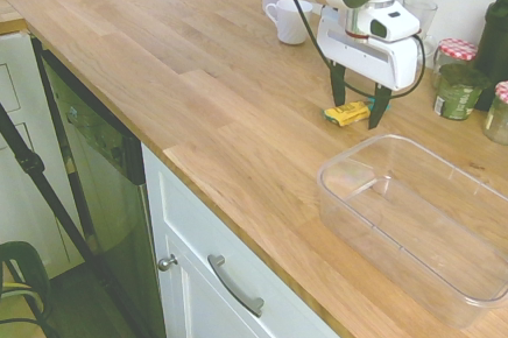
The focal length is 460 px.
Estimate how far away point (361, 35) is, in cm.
70.6
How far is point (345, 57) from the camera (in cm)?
76.5
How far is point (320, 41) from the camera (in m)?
0.803
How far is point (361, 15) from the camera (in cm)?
67.1
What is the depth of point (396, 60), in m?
0.667
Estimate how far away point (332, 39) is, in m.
0.776
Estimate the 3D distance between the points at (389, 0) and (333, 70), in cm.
17.3
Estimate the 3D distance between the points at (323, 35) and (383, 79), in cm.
15.2
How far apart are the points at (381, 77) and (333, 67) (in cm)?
12.4
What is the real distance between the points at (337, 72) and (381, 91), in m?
0.108
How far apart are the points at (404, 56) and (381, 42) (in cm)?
4.0
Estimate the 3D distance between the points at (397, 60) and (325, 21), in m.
0.170
